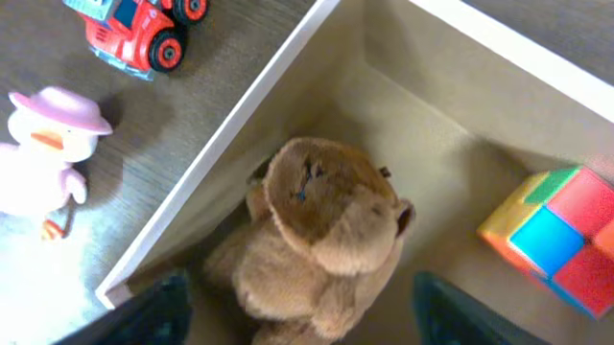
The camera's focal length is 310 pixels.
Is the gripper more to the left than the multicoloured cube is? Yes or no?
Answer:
Yes.
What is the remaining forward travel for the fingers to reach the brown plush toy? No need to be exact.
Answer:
Roughly 4 centimeters.
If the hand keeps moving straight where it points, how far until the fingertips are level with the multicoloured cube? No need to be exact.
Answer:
Roughly 5 centimeters.
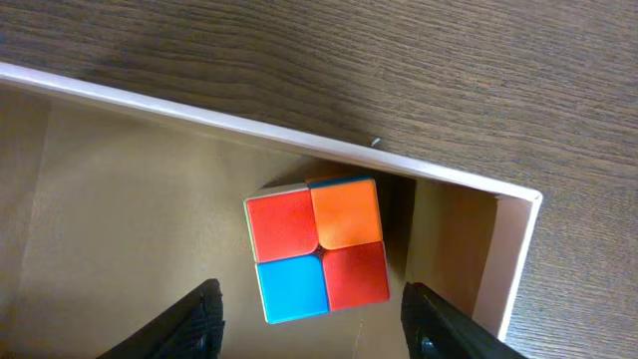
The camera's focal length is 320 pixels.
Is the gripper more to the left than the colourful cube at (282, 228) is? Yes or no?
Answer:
No.
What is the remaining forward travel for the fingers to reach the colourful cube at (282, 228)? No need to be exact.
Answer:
Roughly 3 centimeters.
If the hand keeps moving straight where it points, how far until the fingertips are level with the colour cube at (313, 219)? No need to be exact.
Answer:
Roughly 3 centimeters.
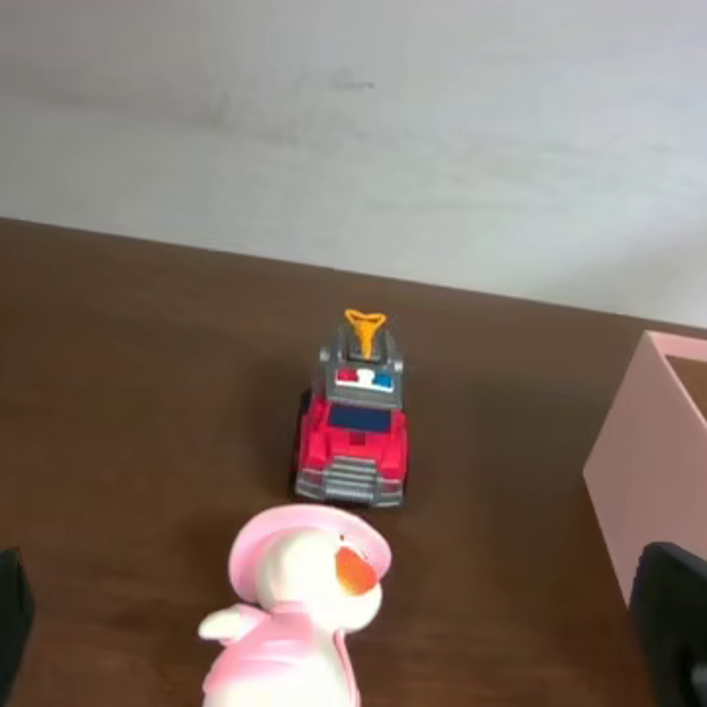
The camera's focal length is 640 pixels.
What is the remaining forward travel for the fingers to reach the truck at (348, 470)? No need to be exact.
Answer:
Roughly 19 centimeters.
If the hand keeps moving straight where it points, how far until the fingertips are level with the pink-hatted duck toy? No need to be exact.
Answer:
Roughly 11 centimeters.
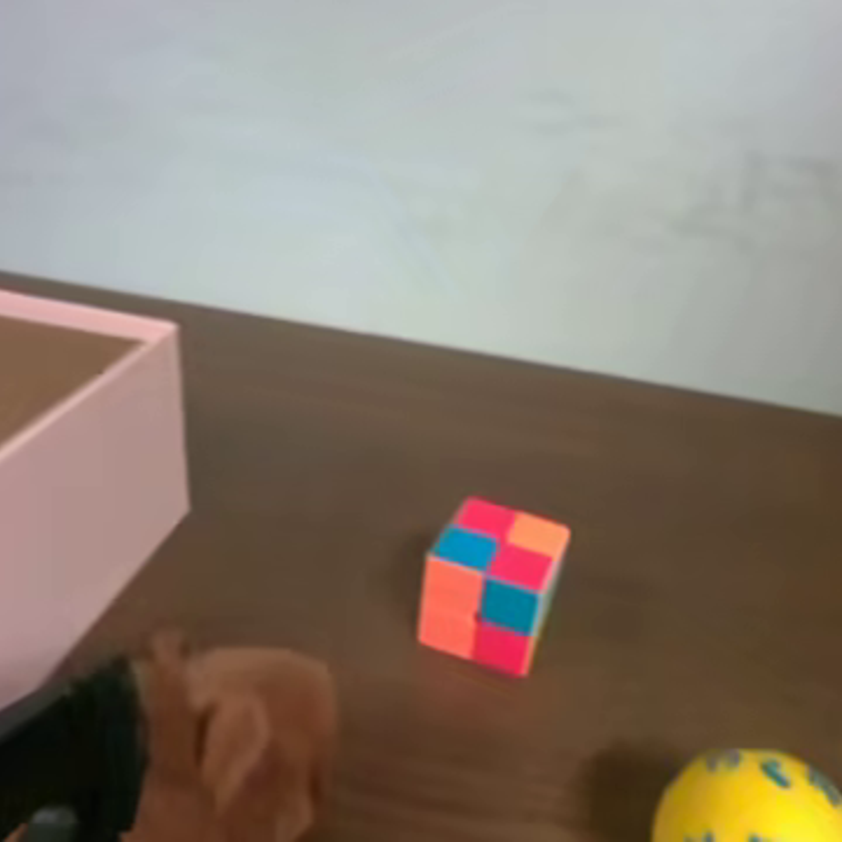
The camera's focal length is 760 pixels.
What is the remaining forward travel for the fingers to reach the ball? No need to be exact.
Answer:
Roughly 8 centimeters.
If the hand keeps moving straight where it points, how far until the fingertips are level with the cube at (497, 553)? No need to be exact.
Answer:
Roughly 19 centimeters.
